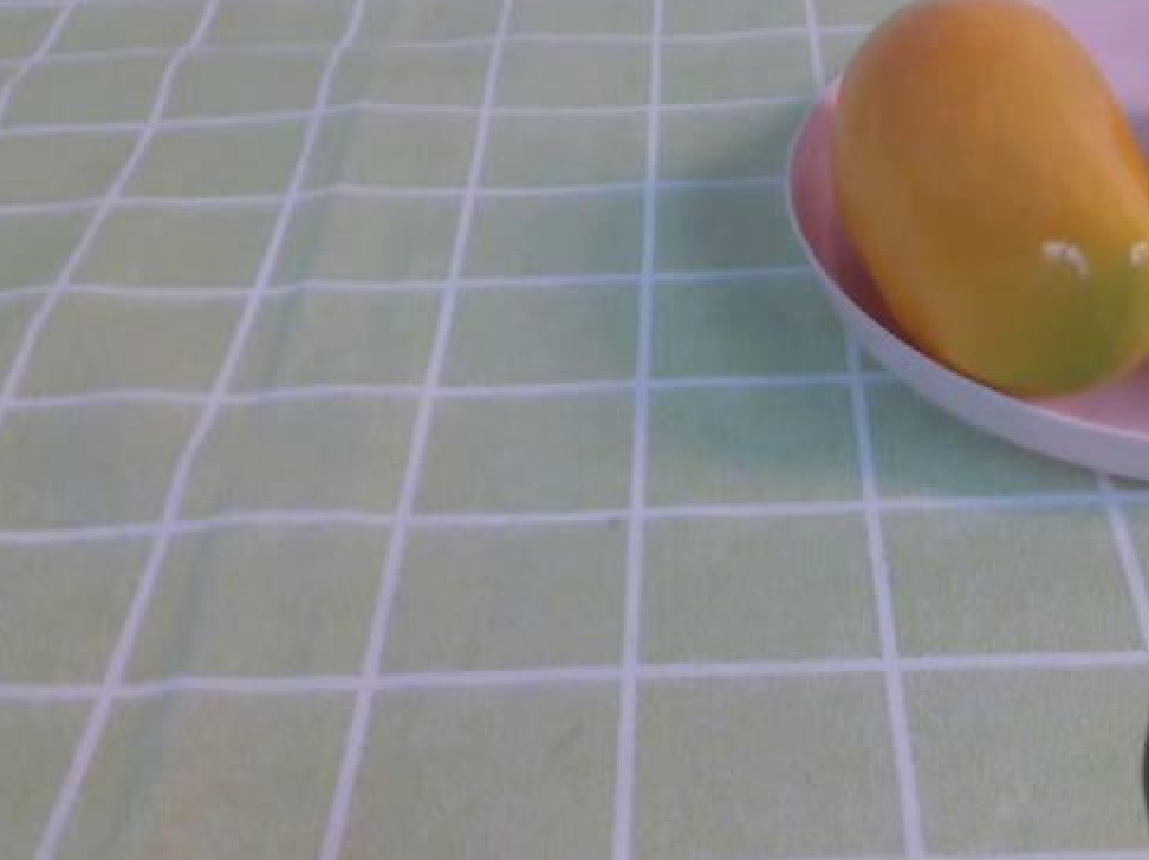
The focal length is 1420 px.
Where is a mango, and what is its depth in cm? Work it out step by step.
Position in the image: (1001, 209)
Endpoints: (865, 264), (1132, 131)
Span in pixels = √((1132 − 865)² + (264 − 131)²) = 298 px
Actual span ≈ 6.0 cm
Distance = focal length × actual span ÷ span in pixels = 1420 × 6.0 ÷ 298 = 28.6 cm
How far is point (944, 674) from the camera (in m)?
0.258
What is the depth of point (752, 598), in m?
0.274
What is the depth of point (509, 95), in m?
0.420
